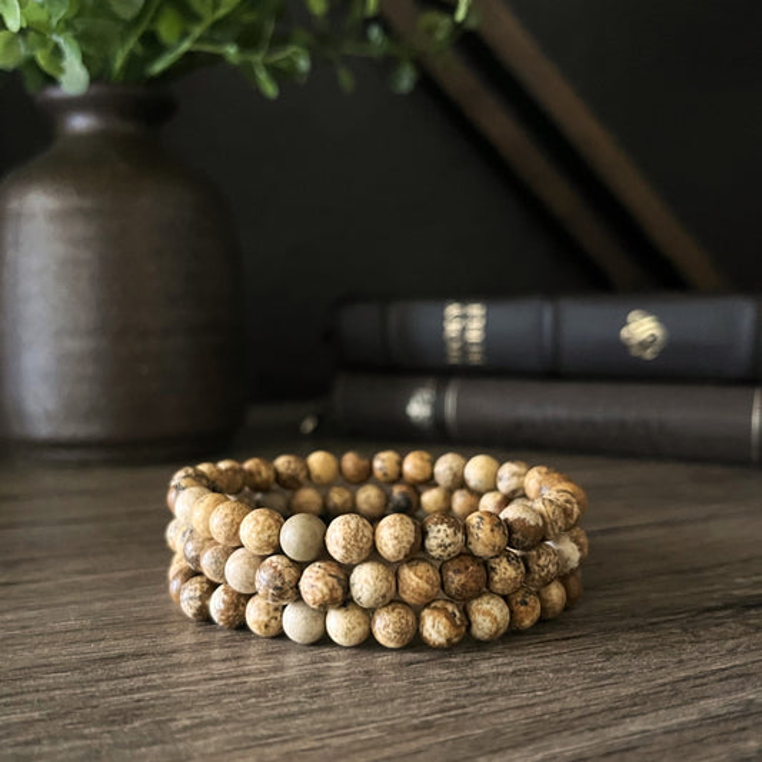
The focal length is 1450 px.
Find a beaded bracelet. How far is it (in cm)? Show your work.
Position in the image: (375, 545)
Edges: (169, 545), (586, 548)
Size in the image = √((586 − 169)² + (548 − 545)²) = 417 px
Physical size ≈ 7.1 cm
Depth = focal length × physical size / size in the image = 1450 × 7.1 / 417 = 24.7 cm
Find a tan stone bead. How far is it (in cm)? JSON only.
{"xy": [323, 585], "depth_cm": 23.7}
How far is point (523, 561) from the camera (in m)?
0.248
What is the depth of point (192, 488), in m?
0.267
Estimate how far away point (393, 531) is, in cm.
23.9
